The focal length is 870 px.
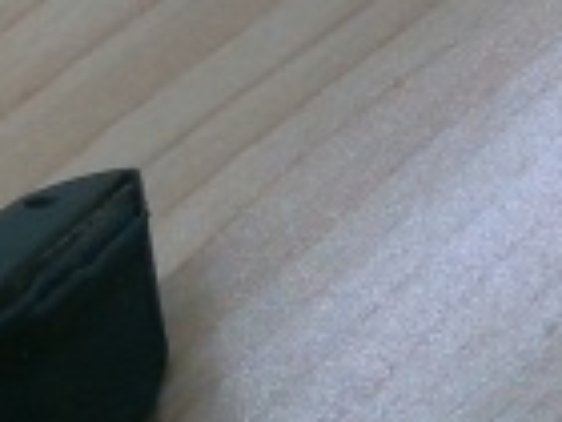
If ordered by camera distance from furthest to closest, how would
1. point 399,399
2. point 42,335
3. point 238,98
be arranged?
1. point 238,98
2. point 399,399
3. point 42,335

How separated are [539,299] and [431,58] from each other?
0.036 metres

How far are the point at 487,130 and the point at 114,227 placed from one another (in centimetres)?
4.8

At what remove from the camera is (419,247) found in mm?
105

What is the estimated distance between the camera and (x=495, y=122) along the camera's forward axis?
10.9 centimetres

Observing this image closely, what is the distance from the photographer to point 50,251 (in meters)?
0.080

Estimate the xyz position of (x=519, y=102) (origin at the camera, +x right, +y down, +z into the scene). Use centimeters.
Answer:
(3.1, -1.4, 11.0)

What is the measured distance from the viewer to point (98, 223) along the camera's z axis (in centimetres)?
8.6

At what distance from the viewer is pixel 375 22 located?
0.391 ft

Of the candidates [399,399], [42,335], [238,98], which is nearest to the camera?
[42,335]

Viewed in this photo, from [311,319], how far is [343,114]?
1.09 inches

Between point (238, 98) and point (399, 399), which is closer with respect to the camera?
point (399, 399)

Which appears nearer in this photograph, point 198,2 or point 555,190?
point 555,190

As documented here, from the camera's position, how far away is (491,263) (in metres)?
0.102

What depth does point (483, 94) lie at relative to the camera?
4.38 inches

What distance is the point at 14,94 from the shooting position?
0.125 m

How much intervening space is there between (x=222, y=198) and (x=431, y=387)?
3.5 cm

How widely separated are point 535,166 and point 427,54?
0.072 ft

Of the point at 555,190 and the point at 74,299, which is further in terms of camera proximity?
the point at 555,190

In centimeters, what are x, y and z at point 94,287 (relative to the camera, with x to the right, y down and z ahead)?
(-1.6, 0.7, 8.3)

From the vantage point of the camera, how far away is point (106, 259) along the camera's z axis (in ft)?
0.278

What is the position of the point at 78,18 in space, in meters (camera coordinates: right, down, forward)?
(-0.026, -0.026, 0.129)
